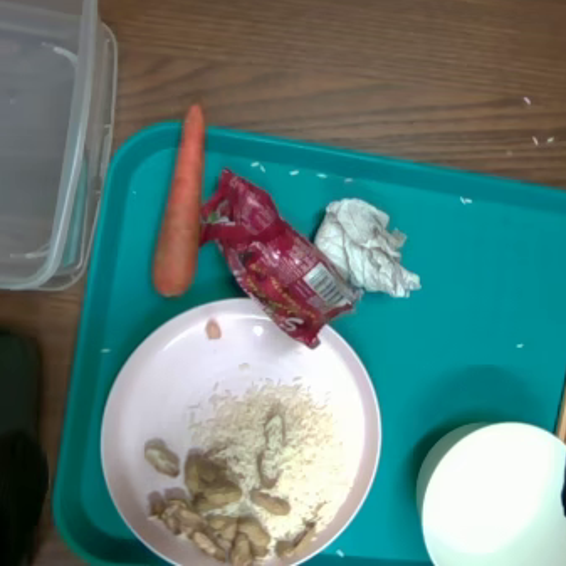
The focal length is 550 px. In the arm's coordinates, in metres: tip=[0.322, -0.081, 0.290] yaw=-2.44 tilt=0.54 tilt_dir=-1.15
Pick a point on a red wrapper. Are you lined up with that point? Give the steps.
Red wrapper: pixel (284, 272)
Spot straight below the gripper: (236, 338)
Gap right in the picture: about 0.031 m
Gap up in the picture: about 0.046 m
Picture right, in the arm's axes = (cos(yaw), sin(yaw)) = (cos(-2.44), sin(-2.44)) = (-0.764, -0.645)
Picture up, in the arm's axes = (-sin(yaw), cos(yaw)) = (0.645, -0.764)
Move = gap right * picture right + gap up * picture up = 0.031 * (-0.764, -0.645) + 0.046 * (0.645, -0.764) = (0.006, -0.055) m
Target = tip + move = (0.322, -0.081) + (0.006, -0.055) = (0.328, -0.136) m
Distance to move = sqrt(0.006^2 + (-0.055)^2) = 0.055 m
Lined up (within 0.02 m)? 0.055 >= 0.02, so no
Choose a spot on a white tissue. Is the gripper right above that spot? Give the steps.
White tissue: pixel (356, 241)
Spot straight below the gripper: (236, 338)
Gap right in the picture: about 0.077 m
Gap up in the picture: about 0.067 m
Picture right, in the arm's axes = (cos(yaw), sin(yaw)) = (cos(-2.44), sin(-2.44)) = (-0.764, -0.645)
Picture up, in the arm's axes = (-sin(yaw), cos(yaw)) = (0.645, -0.764)
Move = gap right * picture right + gap up * picture up = 0.077 * (-0.764, -0.645) + 0.067 * (0.645, -0.764) = (-0.016, -0.101) m
Target = tip + move = (0.322, -0.081) + (-0.016, -0.101) = (0.306, -0.182) m
Distance to move = sqrt((-0.016)^2 + (-0.101)^2) = 0.102 m
Lined up (within 0.02 m)? 0.102 >= 0.02, so no
